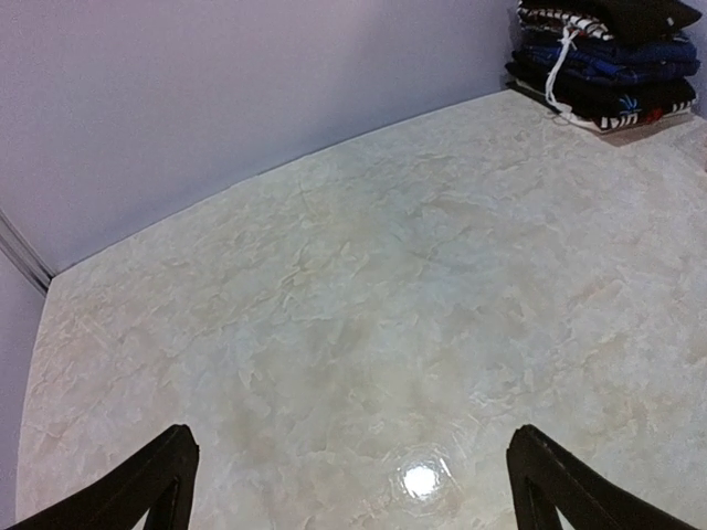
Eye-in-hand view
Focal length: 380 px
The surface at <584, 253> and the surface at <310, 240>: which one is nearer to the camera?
The surface at <584, 253>.
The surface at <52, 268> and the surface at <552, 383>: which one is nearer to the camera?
The surface at <552, 383>.
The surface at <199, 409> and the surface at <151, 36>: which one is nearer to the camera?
The surface at <199, 409>.
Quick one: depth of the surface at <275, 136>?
51.1 cm.
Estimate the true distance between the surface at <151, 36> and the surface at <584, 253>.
53.8 cm.
